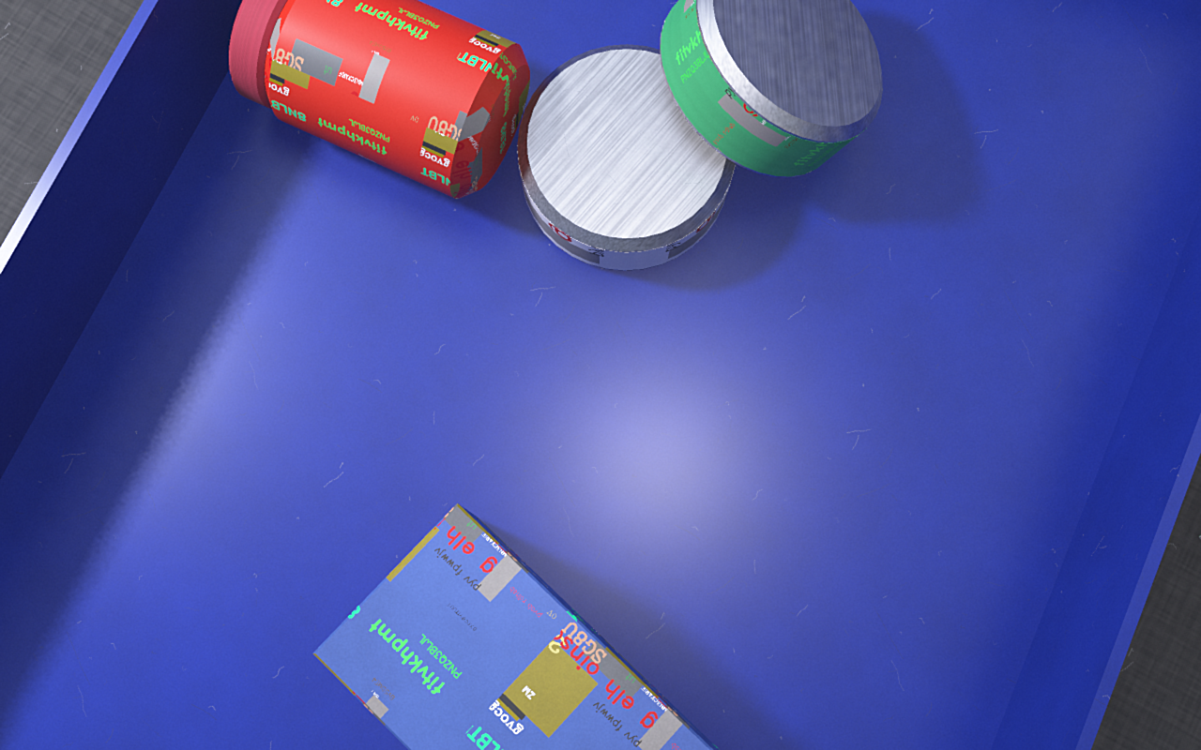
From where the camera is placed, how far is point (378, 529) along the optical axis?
46.3 cm

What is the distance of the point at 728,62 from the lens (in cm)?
42.0

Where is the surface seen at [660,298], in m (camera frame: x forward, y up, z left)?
(0.480, 0.031, -0.024)

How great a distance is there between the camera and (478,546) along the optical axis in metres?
0.39

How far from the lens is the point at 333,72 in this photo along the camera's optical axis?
1.424 feet

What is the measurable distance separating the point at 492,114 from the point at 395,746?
0.787 ft

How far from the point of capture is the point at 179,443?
468 millimetres

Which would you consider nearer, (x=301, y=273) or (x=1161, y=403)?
(x=1161, y=403)

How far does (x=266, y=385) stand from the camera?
1.552ft

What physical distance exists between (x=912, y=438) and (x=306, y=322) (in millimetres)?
247

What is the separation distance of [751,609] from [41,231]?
0.29 m

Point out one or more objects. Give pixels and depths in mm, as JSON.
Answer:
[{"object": "can", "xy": [772, 79], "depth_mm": 426}]

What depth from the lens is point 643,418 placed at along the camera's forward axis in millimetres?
471

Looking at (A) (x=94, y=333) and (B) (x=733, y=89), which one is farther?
(A) (x=94, y=333)

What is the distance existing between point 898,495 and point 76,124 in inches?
13.16

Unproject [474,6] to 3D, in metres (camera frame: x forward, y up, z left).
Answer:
(0.504, 0.157, 0.054)

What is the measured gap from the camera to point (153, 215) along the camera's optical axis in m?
0.49

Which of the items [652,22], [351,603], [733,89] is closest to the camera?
[733,89]
